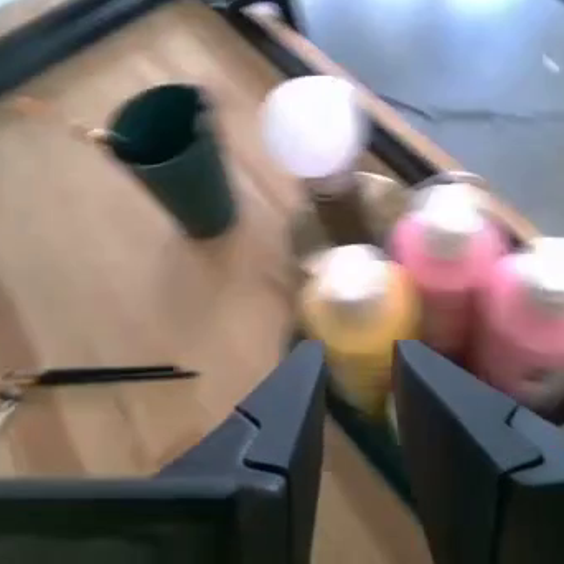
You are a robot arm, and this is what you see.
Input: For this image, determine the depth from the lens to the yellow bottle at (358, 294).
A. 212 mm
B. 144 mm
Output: A. 212 mm
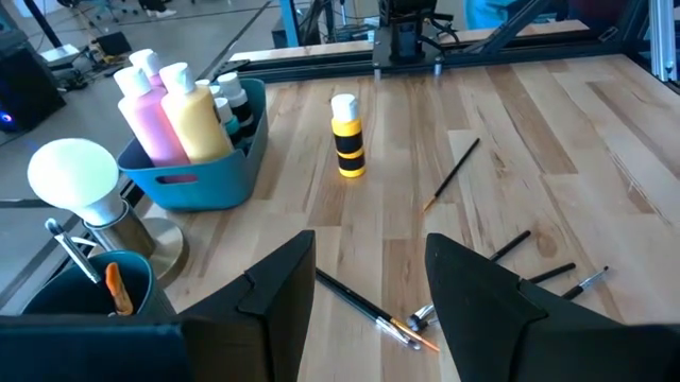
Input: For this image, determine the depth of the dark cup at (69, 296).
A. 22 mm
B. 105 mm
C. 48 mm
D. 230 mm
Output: D. 230 mm
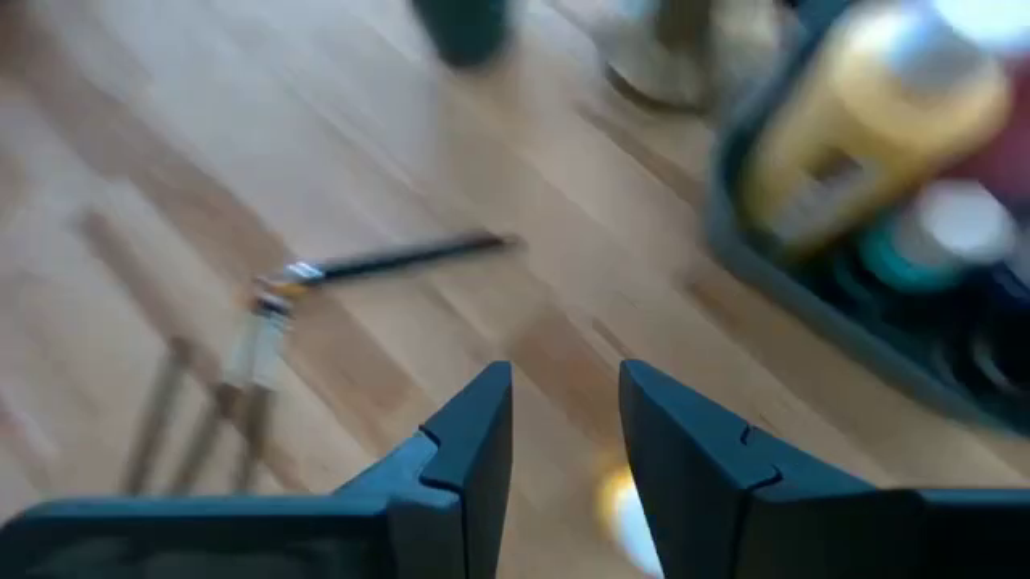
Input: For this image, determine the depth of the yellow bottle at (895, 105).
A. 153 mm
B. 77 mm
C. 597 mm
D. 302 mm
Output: A. 153 mm
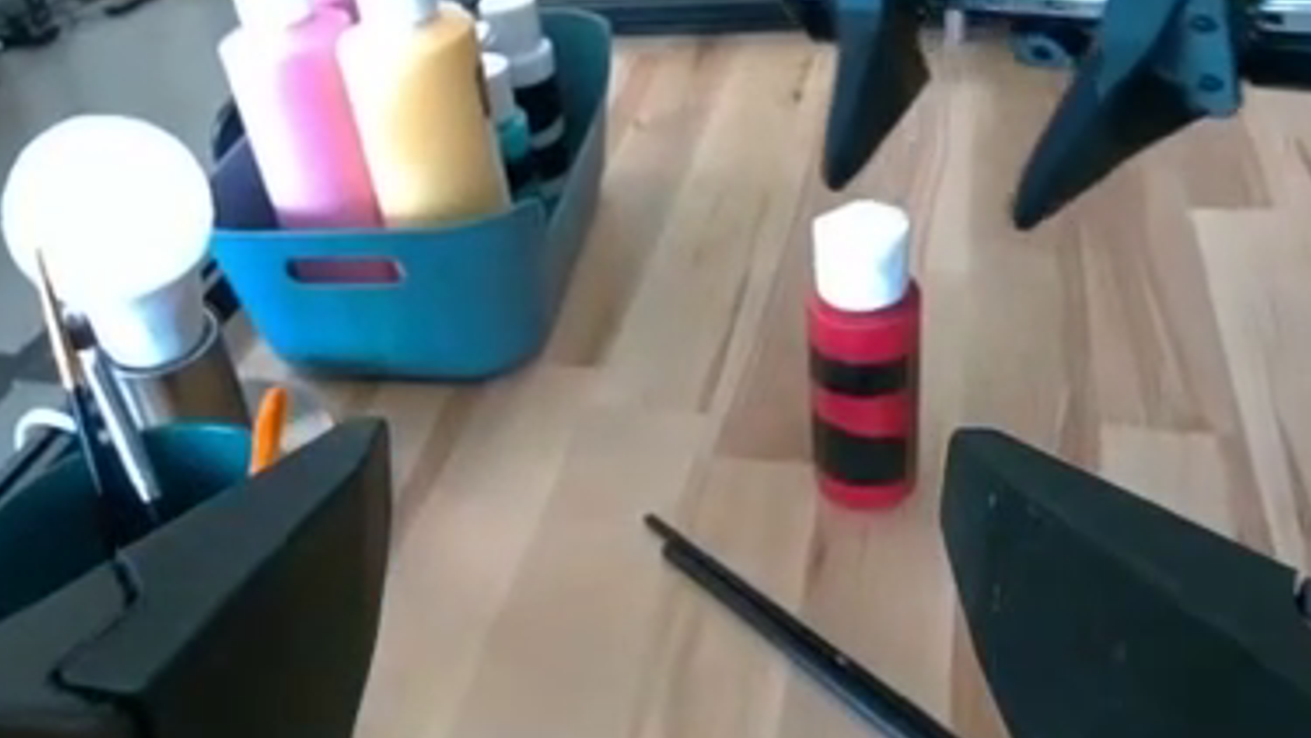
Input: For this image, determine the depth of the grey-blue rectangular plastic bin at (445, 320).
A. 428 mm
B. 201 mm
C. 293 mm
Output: A. 428 mm
